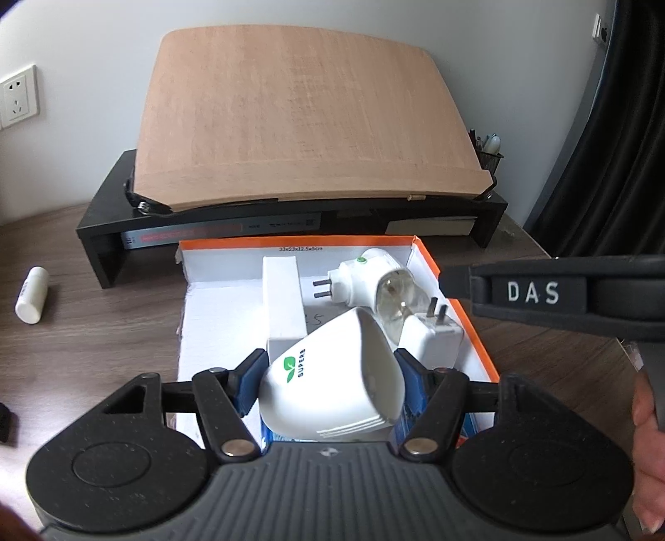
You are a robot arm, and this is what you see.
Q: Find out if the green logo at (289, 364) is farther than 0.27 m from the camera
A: No.
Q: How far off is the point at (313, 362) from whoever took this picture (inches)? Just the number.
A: 4.4
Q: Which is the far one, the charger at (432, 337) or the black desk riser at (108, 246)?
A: black desk riser
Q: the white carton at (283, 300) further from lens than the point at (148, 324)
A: No.
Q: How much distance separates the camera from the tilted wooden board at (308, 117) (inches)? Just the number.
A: 11.3
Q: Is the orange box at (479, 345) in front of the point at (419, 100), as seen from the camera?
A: Yes.
